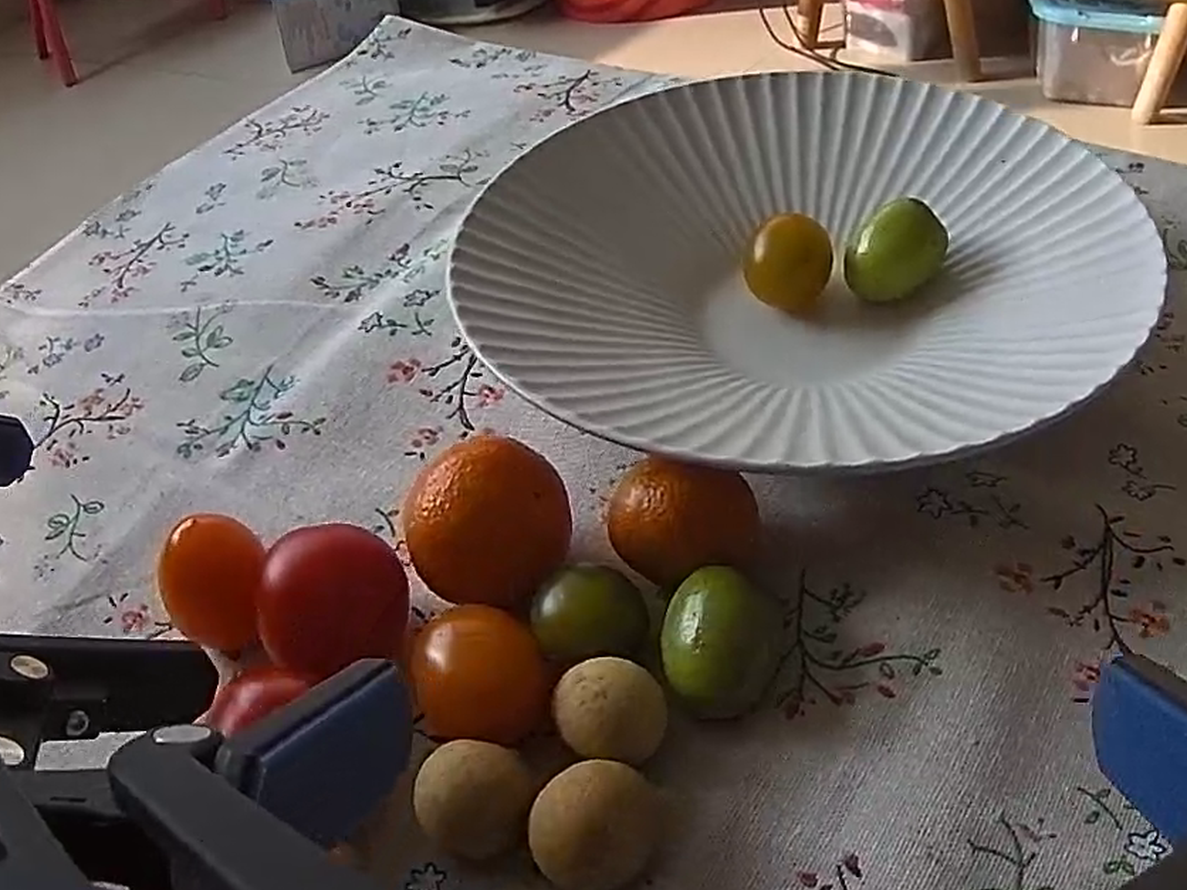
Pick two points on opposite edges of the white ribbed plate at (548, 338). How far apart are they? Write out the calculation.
Actual size ≈ 20.3 cm
Edges: (446, 267), (1167, 281)
Apparent size = sqrt((1167 - 446)^2 + (281 - 267)^2) = 721 px
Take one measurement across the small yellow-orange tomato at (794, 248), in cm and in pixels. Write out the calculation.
Actual size ≈ 3.0 cm
Edges: (773, 307), (806, 216)
Apparent size = sqrt((806 - 773)^2 + (307 - 216)^2) = 97 px
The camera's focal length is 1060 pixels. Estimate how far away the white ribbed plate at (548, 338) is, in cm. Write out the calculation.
Depth = focal length * actual size / apparent size = 1060 * 20.3 / 721 = 29.8 cm
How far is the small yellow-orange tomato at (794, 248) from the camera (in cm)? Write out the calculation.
Depth = focal length * actual size / apparent size = 1060 * 3.0 / 97 = 32.8 cm
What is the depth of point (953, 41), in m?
1.20
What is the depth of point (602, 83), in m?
0.48
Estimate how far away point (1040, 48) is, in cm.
120.5
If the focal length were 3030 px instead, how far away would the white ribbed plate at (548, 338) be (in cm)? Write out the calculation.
Depth = focal length * actual size / apparent size = 3030 * 20.3 / 721 = 85.3 cm
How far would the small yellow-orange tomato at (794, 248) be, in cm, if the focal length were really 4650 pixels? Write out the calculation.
Depth = focal length * actual size / apparent size = 4650 * 3.0 / 97 = 143.8 cm
